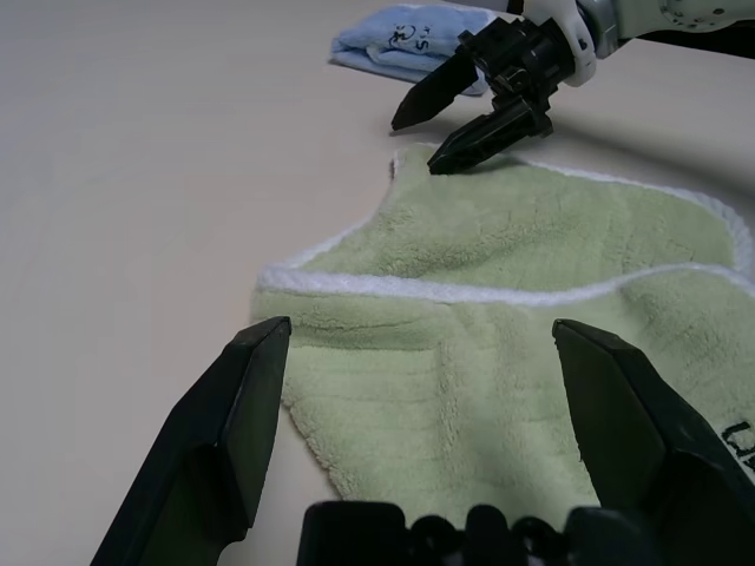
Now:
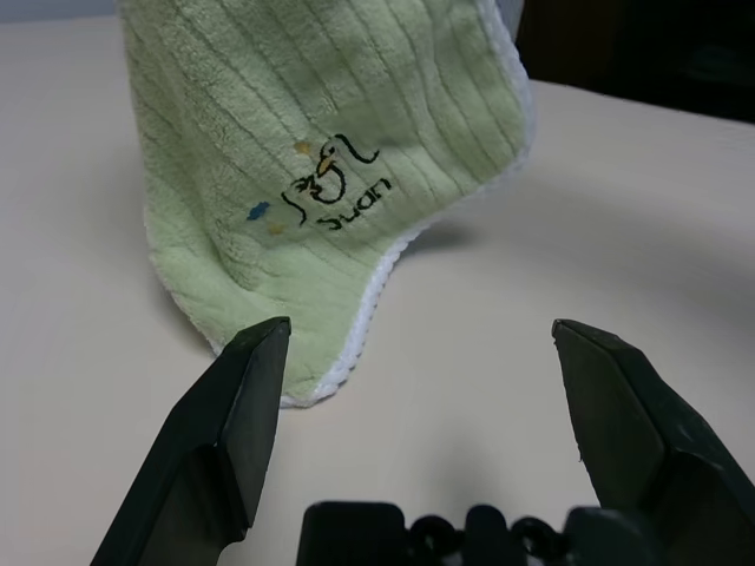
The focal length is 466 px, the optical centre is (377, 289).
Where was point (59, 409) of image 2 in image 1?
[130, 256]
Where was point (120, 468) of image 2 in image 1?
[185, 293]
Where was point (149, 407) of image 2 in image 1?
[200, 255]
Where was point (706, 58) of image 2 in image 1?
out of view
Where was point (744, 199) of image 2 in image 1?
[722, 108]
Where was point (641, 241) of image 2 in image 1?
[618, 142]
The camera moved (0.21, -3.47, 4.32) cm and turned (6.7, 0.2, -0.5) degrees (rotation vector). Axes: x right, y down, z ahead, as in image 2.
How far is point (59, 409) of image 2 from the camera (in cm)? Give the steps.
In image 1: (130, 256)
Lens distortion: small
Without the rotation = (130, 256) rotated by (-6.7, -0.2, 0.5) degrees = (128, 308)
Disparity in y = 308 - 409 = -101 px
Pixels from centre = 308 - 289 = 19 px
Depth = (focal length * move down - pixels from centre * move ahead) / disparity = (466 * (-3.47) - 19 * 4.32) / (-101) = (-1617.02 - 82.08) / (-101) = -1699.1 / (-101) = 16.8 cm
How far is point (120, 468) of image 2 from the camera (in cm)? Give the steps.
In image 1: (185, 293)
Lens distortion: small
Without the rotation = (185, 293) rotated by (-6.7, -0.2, 0.5) degrees = (181, 346)
Disparity in y = 346 - 468 = -122 px
Pixels from centre = 346 - 289 = 57 px
Depth = (focal length * move down - pixels from centre * move ahead) / disparity = (466 * (-3.47) - 57 * 4.32) / (-122) = (-1617.02 - 246.24) / (-122) = -1863.26 / (-122) = 15.3 cm
